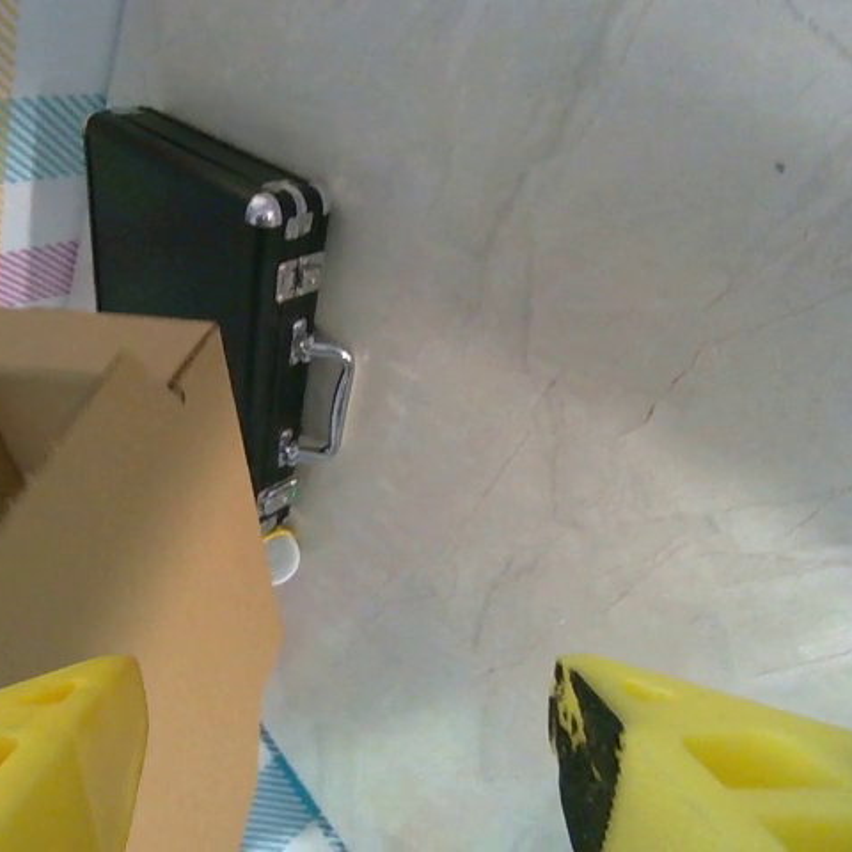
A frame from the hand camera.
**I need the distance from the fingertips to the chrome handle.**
393 millimeters

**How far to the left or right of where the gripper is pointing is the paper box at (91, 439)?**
Left: 64 millimeters

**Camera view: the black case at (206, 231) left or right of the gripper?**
Left

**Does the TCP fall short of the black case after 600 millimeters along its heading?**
No

